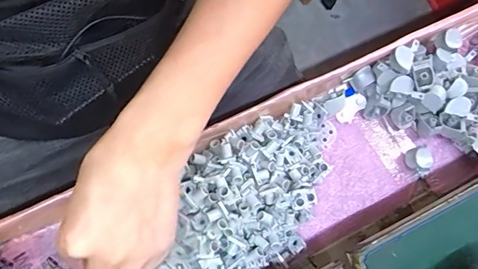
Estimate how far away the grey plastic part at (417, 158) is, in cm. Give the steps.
Edge pixels: (404, 158), (433, 158)
Physical size: about 3.2 cm
Apparent size = 433 - 404 = 29 px
Focal length: about 400 px
Distance = focal length * physical size / apparent size = 400 * 3.2 / 29 = 44.1 cm
